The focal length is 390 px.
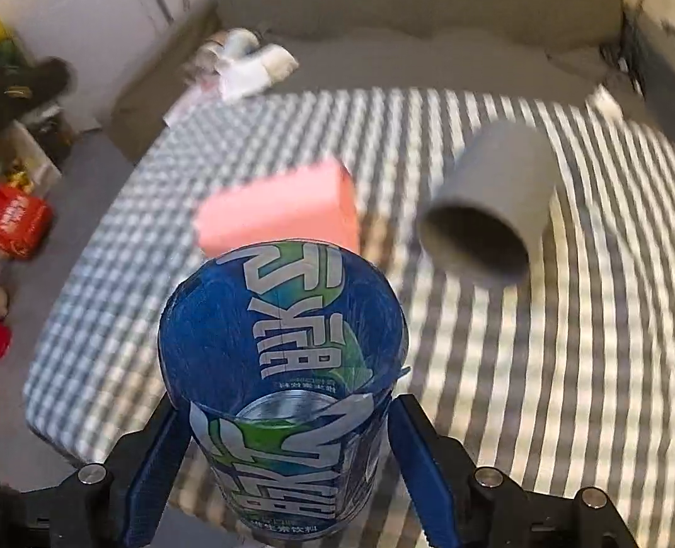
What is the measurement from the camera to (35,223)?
1139mm

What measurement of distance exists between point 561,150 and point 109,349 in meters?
0.394

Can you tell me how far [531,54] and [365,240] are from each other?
871 mm

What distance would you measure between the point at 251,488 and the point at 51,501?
5.2 centimetres

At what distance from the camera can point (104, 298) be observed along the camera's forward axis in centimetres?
27.2

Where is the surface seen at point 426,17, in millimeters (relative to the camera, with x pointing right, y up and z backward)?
(253, 672, -844)

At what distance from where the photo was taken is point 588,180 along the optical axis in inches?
10.15

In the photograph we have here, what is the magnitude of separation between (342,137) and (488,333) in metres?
0.213

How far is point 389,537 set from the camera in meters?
0.156

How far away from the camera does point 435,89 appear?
0.723m

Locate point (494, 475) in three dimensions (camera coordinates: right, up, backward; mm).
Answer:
(36, -43, -72)

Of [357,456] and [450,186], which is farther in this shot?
[450,186]

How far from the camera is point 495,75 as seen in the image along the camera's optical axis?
72.3 centimetres

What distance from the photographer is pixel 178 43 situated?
2.813 feet

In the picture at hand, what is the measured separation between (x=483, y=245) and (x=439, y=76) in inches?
26.25

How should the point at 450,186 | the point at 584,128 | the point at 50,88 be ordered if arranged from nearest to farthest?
the point at 50,88 < the point at 450,186 < the point at 584,128

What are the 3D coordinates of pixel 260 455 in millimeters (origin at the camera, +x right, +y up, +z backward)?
(-16, -40, -77)

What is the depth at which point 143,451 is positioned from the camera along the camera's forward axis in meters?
0.074

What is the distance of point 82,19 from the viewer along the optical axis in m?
1.072

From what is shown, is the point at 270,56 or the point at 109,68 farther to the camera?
the point at 109,68

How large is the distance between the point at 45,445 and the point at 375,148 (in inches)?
41.71

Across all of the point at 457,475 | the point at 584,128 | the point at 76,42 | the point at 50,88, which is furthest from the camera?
the point at 76,42

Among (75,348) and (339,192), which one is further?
(75,348)
